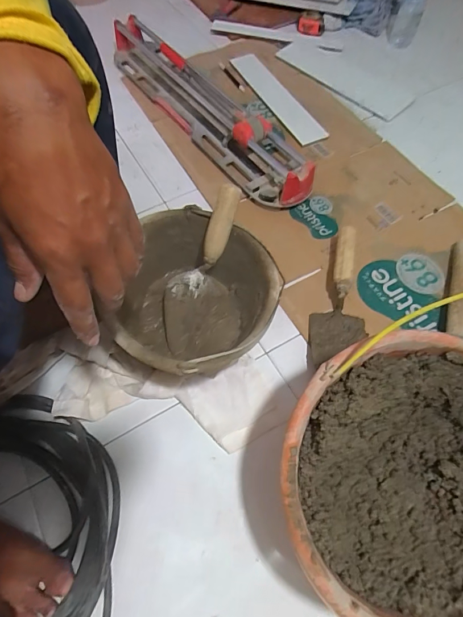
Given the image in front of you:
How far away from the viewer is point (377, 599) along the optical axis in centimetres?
32.3

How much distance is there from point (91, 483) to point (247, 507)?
8.57 inches

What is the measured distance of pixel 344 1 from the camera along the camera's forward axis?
109.1 centimetres

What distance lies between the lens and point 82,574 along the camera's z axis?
43.8 centimetres

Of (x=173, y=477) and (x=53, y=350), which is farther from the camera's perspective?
(x=53, y=350)

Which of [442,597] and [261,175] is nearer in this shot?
[442,597]

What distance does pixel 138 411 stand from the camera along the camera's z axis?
55.5 centimetres

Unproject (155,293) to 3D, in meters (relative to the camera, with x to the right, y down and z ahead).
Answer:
(-0.128, -0.025, 0.606)

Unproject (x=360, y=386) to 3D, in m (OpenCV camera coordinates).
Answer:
(0.140, 0.085, 0.389)

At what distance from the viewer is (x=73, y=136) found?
22.4 centimetres

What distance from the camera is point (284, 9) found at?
117.0 cm

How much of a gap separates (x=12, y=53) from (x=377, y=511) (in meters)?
0.49

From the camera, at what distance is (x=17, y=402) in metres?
0.54

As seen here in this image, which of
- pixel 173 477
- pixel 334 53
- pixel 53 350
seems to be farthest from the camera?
pixel 334 53

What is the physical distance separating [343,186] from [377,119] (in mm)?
268

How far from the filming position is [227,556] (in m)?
0.47

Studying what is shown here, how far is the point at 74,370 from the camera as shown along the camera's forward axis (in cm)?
56.1

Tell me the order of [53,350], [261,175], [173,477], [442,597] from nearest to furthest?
[442,597]
[173,477]
[53,350]
[261,175]

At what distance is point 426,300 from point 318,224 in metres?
0.25

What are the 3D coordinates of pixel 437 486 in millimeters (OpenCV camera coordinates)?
(235, 202, 408)

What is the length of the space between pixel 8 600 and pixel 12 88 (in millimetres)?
537

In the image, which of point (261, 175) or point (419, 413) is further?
point (261, 175)

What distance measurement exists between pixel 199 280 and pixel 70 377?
0.25 metres
